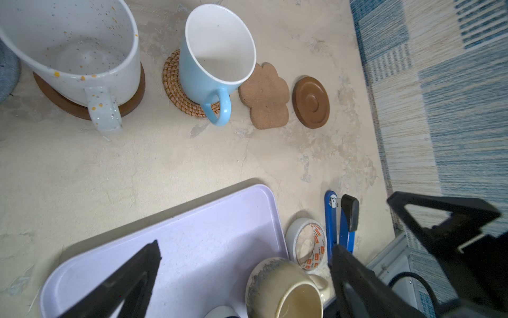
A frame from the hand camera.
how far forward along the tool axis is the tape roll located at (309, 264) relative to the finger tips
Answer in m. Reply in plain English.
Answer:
Counting only the direction the gripper points, the tape roll is ahead of the jaw tips by 0.157 m.
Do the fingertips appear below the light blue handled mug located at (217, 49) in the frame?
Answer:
Yes.
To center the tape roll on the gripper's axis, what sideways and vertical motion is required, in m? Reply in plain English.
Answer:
The gripper is lined up with the tape roll once it moves 0.132 m to the right and 0.250 m down.
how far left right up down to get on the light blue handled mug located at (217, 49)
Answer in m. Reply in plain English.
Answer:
The gripper is lined up with the light blue handled mug once it moves 0.033 m to the left and 0.099 m up.
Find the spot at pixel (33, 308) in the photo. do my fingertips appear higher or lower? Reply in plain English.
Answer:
The fingertips are higher in the photo.
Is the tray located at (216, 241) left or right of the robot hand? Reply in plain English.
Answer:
The tray lies to the gripper's left.
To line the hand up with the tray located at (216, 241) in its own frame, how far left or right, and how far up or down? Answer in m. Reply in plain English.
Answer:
To line the gripper up with the tray located at (216, 241) in its own frame, it should move 0.041 m to the left and 0.150 m down.
